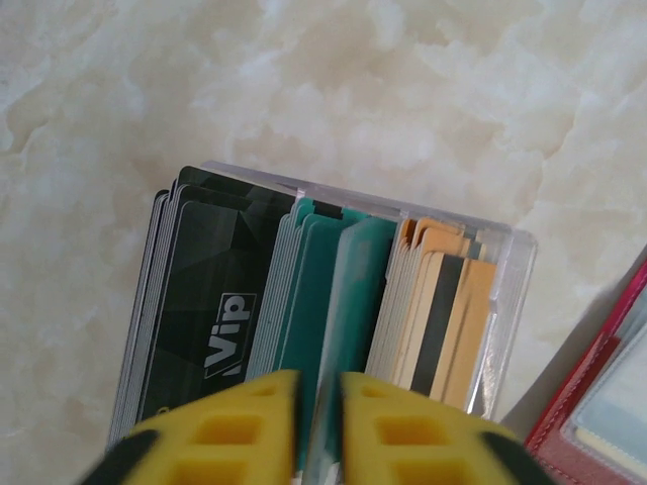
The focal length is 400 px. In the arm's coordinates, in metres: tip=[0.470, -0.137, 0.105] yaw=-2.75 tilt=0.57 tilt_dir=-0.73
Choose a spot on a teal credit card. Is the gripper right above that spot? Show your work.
Teal credit card: at (365, 243)
Going straight down, the gripper lands at: (320, 390)
Offset right in the picture: about 0.007 m
Offset up in the picture: about 0.036 m
Picture right, in the arm's axes = (cos(yaw), sin(yaw)) = (cos(-2.75), sin(-2.75)) = (-0.924, -0.382)
Picture up, in the arm's axes = (-sin(yaw), cos(yaw)) = (0.382, -0.924)
Move = offset right * picture right + offset up * picture up = 0.007 * (-0.924, -0.382) + 0.036 * (0.382, -0.924) = (0.007, -0.036) m
Target = tip + move = (0.470, -0.137) + (0.007, -0.036) = (0.477, -0.173) m
Length of the move = sqrt(0.007^2 + (-0.036)^2) = 0.037 m
Lined up (within 0.02 m)? 0.037 >= 0.02, so no
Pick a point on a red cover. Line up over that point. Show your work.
Red cover: at (560, 457)
Going straight down, the gripper lands at: (320, 390)
Offset right in the picture: about 0.074 m
Offset up in the picture: about -0.044 m
Picture right, in the arm's axes = (cos(yaw), sin(yaw)) = (cos(-2.75), sin(-2.75)) = (-0.924, -0.382)
Picture up, in the arm's axes = (-sin(yaw), cos(yaw)) = (0.382, -0.924)
Move = offset right * picture right + offset up * picture up = 0.074 * (-0.924, -0.382) + (-0.044) * (0.382, -0.924) = (-0.085, 0.012) m
Target = tip + move = (0.470, -0.137) + (-0.085, 0.012) = (0.385, -0.125) m
Length of the move = sqrt((-0.085)^2 + 0.012^2) = 0.086 m
Lined up to begin with (within 0.02 m)? 0.086 >= 0.02, so no
